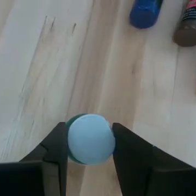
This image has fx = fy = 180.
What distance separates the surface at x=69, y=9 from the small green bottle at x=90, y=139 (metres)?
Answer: About 0.192 metres.
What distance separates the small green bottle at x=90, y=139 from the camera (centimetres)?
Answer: Roughly 9.4 centimetres.
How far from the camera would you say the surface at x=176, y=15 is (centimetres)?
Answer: The surface at x=176, y=15 sits about 25.5 centimetres away.
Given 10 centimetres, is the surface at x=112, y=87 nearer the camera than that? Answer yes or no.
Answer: no
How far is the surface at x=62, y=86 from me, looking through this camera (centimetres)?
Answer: 20.0 centimetres.
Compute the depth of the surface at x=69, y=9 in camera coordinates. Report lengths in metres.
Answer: Depth: 0.224 metres.
